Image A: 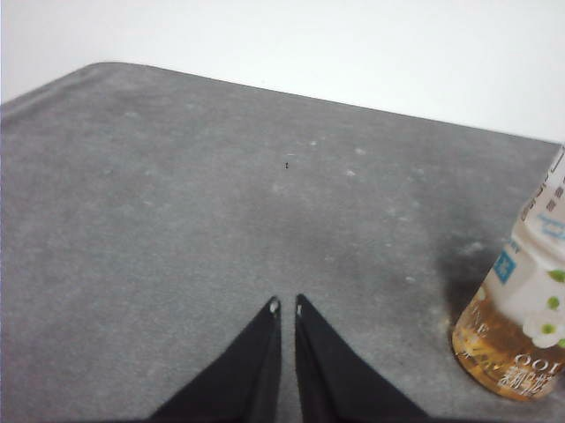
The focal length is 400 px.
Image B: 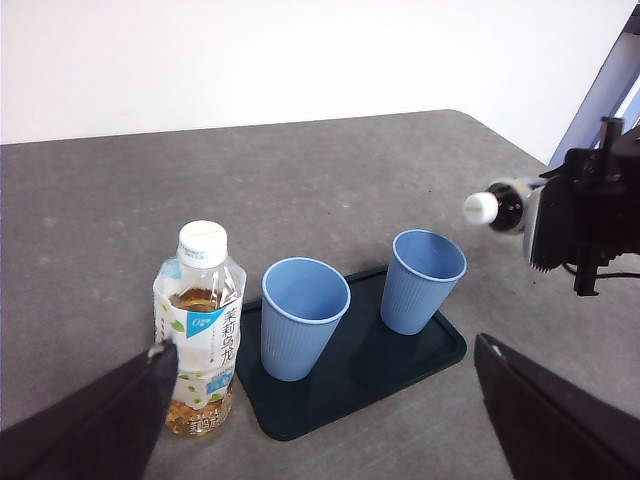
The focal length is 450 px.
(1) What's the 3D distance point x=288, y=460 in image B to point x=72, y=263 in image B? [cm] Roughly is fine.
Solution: I'd say 33 centimeters.
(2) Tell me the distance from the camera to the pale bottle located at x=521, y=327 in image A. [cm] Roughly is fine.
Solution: I'd say 22 centimeters.
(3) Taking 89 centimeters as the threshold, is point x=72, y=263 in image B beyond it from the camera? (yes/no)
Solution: No
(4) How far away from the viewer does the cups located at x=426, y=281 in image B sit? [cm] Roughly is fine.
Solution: Around 48 centimeters.
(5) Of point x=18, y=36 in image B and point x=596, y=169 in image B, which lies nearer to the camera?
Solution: Point x=596, y=169 in image B is closest.
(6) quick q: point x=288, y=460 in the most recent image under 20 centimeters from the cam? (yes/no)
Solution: No
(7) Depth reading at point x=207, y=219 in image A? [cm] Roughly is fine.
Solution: Estimated at 36 centimeters.
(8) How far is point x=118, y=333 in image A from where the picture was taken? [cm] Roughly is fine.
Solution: 25 centimeters, roughly.
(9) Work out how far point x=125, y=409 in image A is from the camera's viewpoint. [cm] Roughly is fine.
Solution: Its depth is about 21 centimeters.
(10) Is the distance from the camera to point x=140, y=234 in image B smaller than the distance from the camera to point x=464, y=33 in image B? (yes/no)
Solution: Yes
